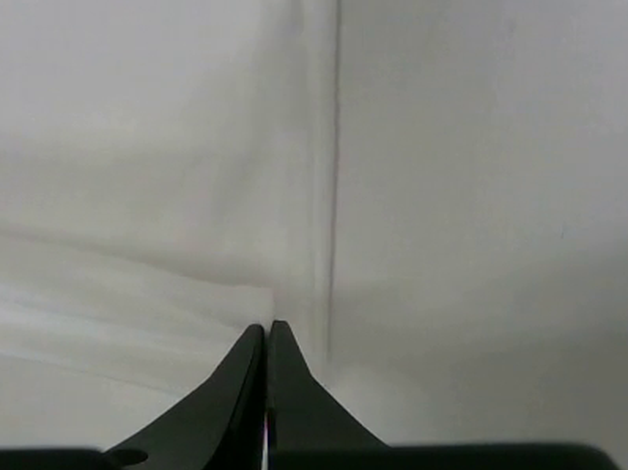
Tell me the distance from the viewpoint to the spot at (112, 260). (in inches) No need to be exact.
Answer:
11 inches
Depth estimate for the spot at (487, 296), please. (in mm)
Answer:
188 millimeters
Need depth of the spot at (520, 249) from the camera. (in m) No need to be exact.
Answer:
0.18 meters
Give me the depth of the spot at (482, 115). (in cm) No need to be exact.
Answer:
18 centimeters
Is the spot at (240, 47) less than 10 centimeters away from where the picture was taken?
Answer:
no
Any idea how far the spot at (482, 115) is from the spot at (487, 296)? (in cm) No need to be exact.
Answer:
5 centimeters
